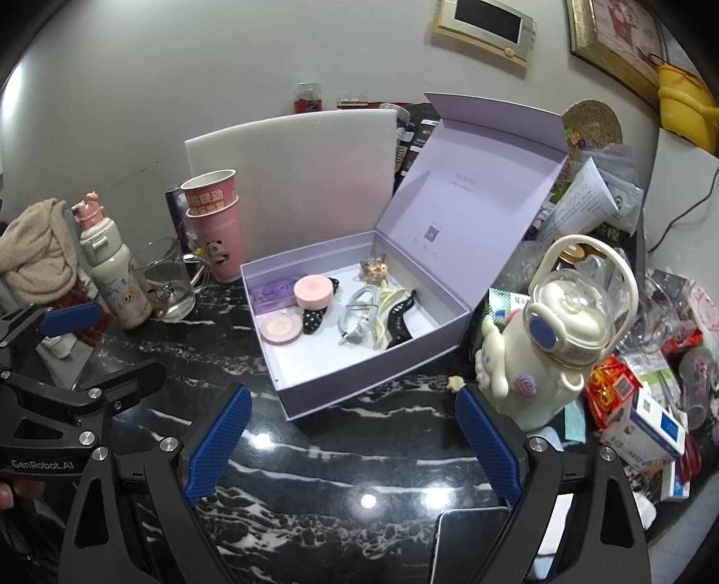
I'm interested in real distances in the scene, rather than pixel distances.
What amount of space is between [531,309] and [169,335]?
441 millimetres

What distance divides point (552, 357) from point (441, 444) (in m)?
0.14

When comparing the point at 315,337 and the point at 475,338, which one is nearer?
the point at 475,338

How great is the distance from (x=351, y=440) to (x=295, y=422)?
0.195 ft

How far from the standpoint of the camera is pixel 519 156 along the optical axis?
25.1 centimetres

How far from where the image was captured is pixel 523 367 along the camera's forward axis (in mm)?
184

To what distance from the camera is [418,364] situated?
0.31m

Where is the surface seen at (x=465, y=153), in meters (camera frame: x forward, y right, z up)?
(0.314, 0.152, 0.209)

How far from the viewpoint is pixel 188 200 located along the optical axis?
1.078 feet

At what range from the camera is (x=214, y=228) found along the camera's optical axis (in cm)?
36.0

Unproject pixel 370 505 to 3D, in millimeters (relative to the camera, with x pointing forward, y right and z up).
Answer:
(196, 14, -173)

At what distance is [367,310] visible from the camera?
37.4 cm

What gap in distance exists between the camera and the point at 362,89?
45.3cm

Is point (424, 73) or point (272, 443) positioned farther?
point (424, 73)

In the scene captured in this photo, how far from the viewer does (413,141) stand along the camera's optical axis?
1.347ft

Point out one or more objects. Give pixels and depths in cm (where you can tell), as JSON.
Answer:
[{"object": "open lilac box", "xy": [358, 373], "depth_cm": 25.9}, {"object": "white Cinnamoroll bottle", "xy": [557, 332], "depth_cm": 14.6}, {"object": "gold clip", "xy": [375, 267], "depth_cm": 40.7}, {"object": "phone", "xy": [472, 543]}, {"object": "white coiled cable", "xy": [359, 310]}, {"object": "flat pink compact", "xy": [281, 328], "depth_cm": 34.1}]

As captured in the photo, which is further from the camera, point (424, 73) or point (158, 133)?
point (158, 133)

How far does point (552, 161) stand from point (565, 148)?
2.5 centimetres
